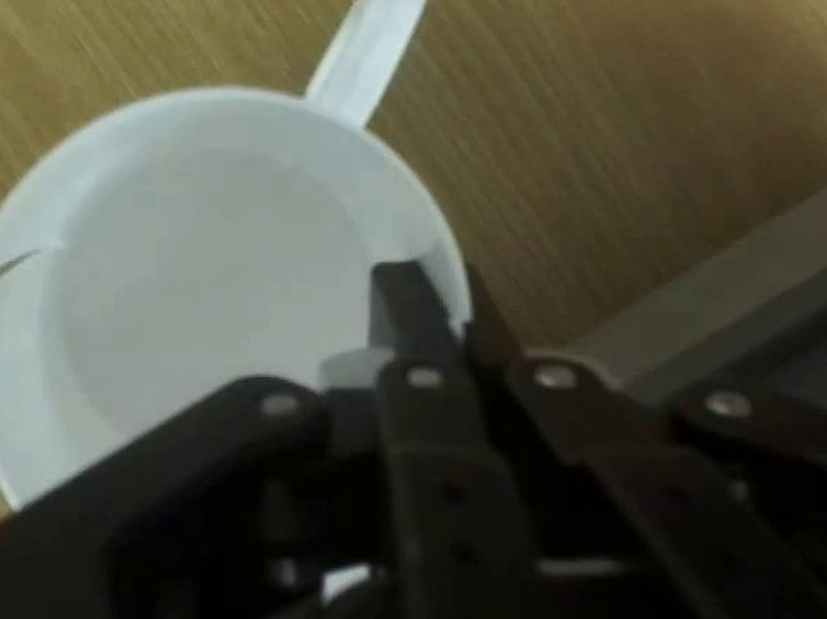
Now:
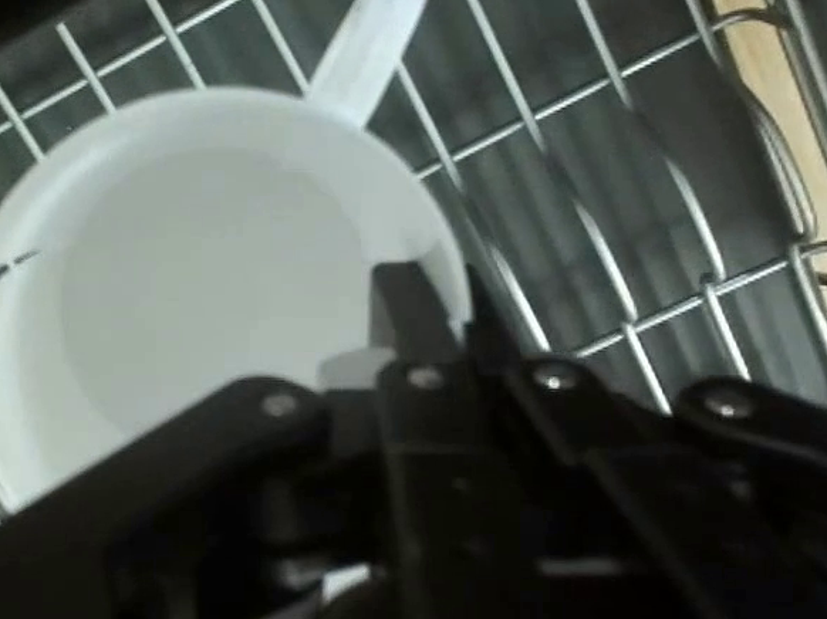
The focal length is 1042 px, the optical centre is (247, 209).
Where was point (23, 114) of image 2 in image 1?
out of view
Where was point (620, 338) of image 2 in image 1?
out of view
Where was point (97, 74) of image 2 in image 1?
out of view
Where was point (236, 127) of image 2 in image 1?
moved
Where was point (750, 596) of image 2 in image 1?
on the gripper
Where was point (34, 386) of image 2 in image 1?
moved
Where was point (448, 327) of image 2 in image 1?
on the gripper
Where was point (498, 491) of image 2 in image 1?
on the gripper
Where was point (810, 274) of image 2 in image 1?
out of view
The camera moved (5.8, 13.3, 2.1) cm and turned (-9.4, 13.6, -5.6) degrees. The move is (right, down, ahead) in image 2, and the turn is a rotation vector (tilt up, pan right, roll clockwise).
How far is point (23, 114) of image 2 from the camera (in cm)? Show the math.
Match in image 1: out of view, so can't triangulate
Depth by eye ≈ 36.9 cm
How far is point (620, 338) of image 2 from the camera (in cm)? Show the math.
Match in image 1: out of view, so can't triangulate
Depth by eye ≈ 40.4 cm
